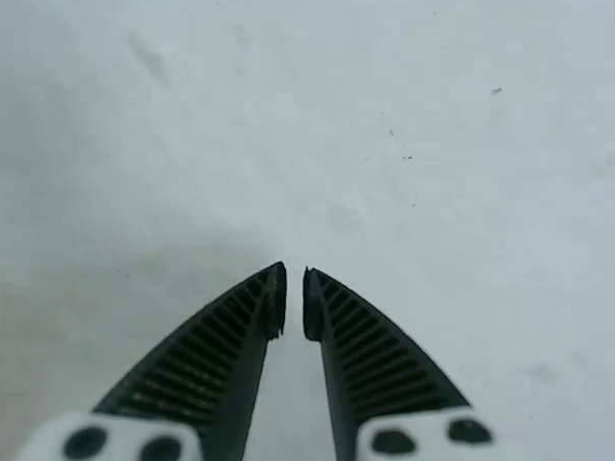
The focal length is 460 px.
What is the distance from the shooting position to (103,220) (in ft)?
0.506

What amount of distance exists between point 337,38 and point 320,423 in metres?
0.131

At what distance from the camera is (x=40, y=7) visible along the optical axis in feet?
0.462

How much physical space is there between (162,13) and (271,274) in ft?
0.279

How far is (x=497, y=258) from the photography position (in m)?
0.153

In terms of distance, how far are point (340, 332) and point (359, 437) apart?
3.2 cm

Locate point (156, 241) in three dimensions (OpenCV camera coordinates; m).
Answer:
(-0.050, 0.004, 0.155)

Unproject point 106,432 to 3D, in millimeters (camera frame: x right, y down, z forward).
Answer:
(-32, 32, 74)

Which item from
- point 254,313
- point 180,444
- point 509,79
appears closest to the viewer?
point 180,444

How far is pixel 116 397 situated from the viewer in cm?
8.5

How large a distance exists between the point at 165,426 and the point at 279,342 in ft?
0.290

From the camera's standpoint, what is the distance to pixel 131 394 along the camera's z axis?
0.086 m

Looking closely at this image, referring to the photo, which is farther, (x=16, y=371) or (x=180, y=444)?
(x=16, y=371)

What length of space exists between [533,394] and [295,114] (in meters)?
0.125

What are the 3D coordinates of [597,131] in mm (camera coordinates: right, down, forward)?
(89, -30, 144)

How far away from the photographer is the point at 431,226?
0.152m

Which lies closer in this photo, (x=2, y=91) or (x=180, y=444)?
(x=180, y=444)

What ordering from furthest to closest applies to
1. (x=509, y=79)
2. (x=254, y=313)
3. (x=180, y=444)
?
(x=509, y=79)
(x=254, y=313)
(x=180, y=444)

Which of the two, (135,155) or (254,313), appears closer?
(254,313)

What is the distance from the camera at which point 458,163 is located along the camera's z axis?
0.147 metres

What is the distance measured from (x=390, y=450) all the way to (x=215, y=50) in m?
0.120

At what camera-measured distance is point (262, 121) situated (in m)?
0.146

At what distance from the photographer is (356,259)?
6.08 inches
